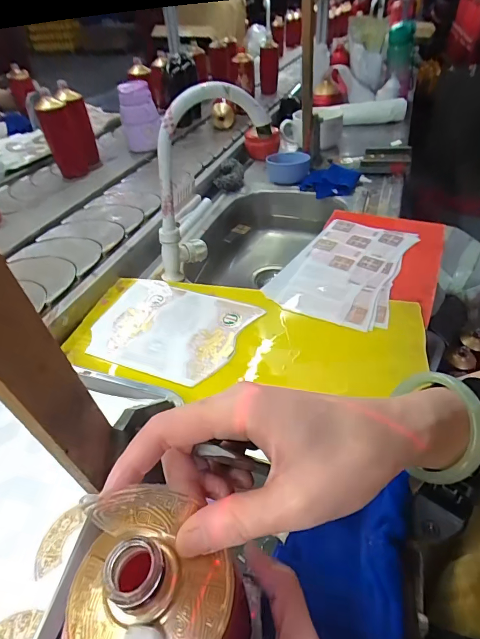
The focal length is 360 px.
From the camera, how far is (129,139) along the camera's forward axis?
1036 mm

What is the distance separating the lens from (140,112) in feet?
3.312

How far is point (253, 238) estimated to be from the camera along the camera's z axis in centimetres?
93.9

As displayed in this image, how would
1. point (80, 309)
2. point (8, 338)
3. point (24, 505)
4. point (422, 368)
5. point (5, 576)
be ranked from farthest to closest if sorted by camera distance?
point (80, 309) > point (422, 368) > point (24, 505) > point (5, 576) > point (8, 338)

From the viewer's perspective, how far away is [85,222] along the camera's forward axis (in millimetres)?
795

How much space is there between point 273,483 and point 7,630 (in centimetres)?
30.5

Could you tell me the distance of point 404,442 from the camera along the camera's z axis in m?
0.180

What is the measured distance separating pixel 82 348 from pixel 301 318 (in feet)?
1.078

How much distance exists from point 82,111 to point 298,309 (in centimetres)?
80.2

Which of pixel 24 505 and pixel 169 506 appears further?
pixel 24 505

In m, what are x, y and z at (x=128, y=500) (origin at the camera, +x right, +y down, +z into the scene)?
(-0.052, 0.085, 0.168)

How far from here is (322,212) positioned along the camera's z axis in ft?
2.982

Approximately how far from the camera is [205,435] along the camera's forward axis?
0.576ft

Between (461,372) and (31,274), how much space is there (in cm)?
105.7

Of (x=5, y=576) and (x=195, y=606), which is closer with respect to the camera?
(x=195, y=606)

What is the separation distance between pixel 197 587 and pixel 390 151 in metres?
1.128

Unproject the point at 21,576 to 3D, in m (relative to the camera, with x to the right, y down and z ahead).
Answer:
(-0.197, 0.232, 0.327)

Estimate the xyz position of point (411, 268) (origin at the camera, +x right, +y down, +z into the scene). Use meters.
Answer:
(0.291, -0.087, 0.613)

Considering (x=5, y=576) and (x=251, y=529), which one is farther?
(x=5, y=576)

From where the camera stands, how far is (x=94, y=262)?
68.6cm

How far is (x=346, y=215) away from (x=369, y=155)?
345 mm

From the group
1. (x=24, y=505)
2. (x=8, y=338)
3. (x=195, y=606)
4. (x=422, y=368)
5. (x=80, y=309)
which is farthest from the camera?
(x=80, y=309)

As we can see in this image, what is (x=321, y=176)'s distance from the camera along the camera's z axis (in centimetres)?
87.5
